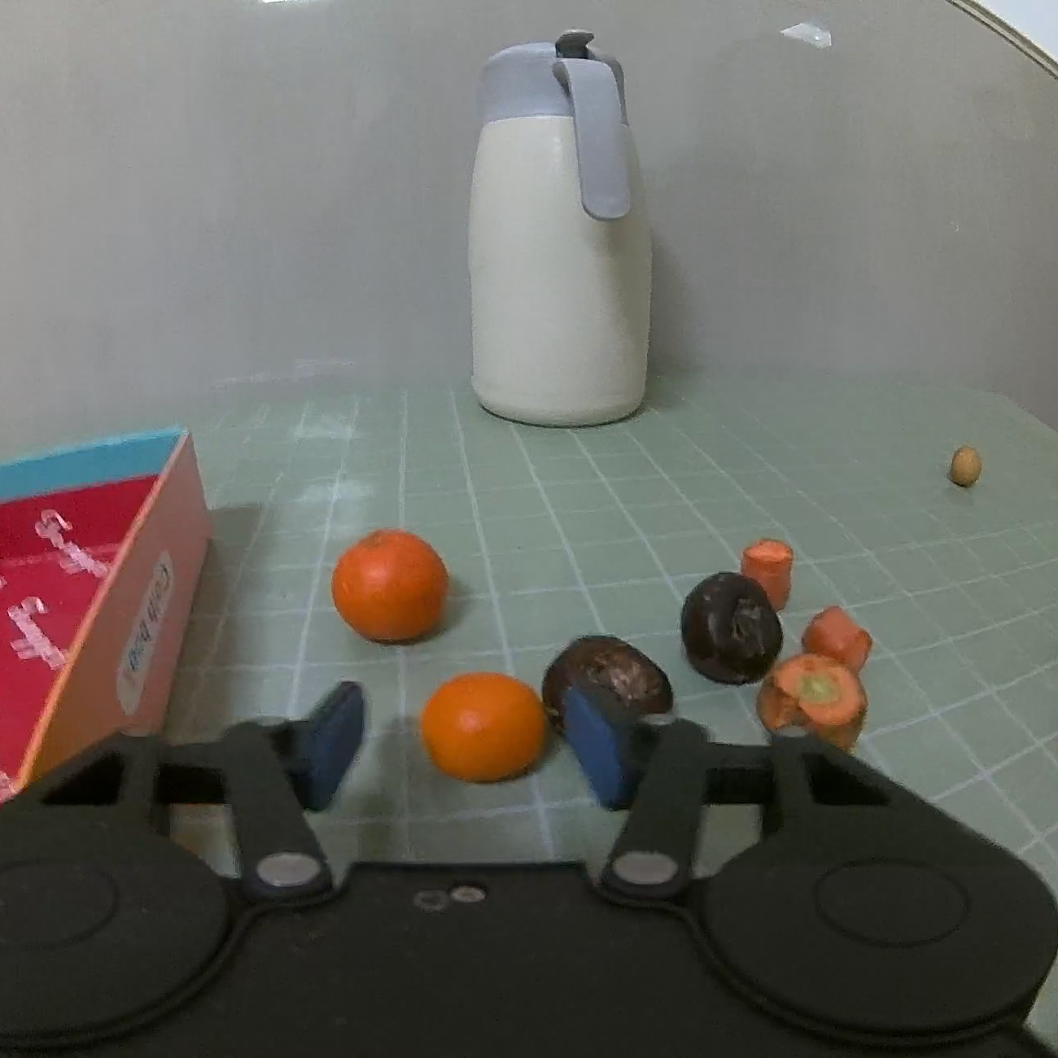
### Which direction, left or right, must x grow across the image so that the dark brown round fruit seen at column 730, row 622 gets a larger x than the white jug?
right

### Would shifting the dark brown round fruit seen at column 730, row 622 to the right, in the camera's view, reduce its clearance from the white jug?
no

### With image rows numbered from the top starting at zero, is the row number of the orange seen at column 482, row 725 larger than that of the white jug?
yes

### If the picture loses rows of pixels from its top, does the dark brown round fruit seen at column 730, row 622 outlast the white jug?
yes

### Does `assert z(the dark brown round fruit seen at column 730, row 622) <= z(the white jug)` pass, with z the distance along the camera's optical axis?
yes

